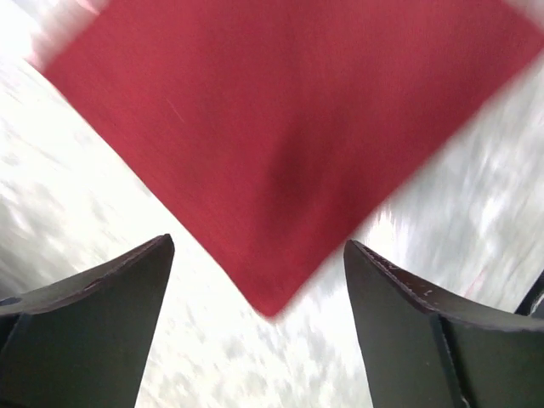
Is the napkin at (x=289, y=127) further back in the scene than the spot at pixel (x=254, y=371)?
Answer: Nope.
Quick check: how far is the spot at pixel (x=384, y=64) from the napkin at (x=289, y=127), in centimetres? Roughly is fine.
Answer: About 7 centimetres.
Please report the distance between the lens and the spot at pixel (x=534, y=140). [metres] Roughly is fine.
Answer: About 0.21 metres.
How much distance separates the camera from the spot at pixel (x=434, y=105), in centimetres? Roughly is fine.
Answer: About 21 centimetres.
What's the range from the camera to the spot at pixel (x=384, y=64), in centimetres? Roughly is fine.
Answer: About 21 centimetres.
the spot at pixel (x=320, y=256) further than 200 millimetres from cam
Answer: Yep.
